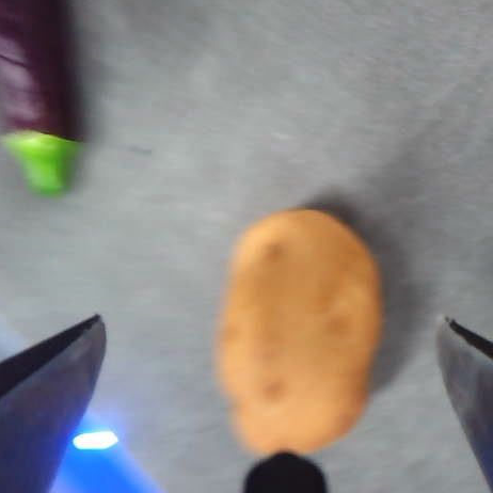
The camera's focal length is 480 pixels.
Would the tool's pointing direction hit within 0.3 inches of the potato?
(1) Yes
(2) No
2
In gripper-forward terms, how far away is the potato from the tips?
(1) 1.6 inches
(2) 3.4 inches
1
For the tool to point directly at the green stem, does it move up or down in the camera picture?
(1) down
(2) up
2
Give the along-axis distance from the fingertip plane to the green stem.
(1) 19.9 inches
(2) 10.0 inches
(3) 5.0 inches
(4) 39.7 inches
3
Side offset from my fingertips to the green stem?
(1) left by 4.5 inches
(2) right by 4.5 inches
1
